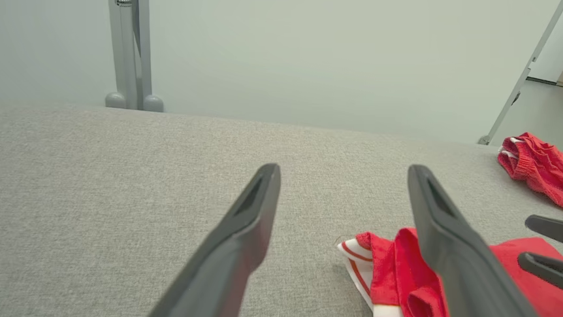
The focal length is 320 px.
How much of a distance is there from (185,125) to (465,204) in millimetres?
348

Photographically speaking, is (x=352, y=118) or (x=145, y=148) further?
(x=352, y=118)

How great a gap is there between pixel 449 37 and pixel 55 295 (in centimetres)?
82.6

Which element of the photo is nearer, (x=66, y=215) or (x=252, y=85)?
(x=66, y=215)

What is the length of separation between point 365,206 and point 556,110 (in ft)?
10.237

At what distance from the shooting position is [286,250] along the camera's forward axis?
25.2 centimetres

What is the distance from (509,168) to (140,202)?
1.581 ft

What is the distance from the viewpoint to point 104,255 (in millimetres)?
232

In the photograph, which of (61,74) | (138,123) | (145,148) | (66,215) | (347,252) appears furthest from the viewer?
(61,74)

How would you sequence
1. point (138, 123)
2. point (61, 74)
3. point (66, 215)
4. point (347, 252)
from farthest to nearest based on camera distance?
1. point (61, 74)
2. point (138, 123)
3. point (66, 215)
4. point (347, 252)

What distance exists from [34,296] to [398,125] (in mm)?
801

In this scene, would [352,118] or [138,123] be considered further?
[352,118]

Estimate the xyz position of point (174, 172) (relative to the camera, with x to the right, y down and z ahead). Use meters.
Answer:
(-0.097, 0.013, 0.315)

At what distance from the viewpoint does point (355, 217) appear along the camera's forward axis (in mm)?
291

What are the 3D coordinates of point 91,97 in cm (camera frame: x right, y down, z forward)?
(-37.3, -12.2, 69.0)

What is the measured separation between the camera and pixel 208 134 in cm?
39.6

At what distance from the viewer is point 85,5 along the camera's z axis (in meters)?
0.597

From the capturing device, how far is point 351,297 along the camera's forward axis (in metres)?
0.225

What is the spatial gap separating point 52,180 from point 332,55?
1.890ft

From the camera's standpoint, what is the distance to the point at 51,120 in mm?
376

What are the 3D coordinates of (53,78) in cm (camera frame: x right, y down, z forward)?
(-42.5, -15.1, 66.0)

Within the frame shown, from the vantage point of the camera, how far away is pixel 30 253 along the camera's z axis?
0.227 metres

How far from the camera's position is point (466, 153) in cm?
46.9
